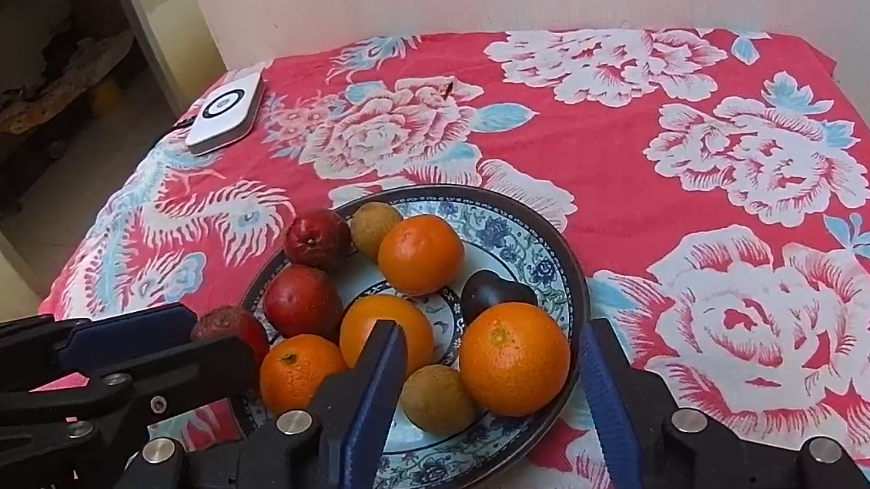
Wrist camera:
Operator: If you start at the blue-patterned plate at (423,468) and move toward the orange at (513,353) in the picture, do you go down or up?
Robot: up
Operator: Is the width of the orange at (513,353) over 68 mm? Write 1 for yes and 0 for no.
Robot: 0
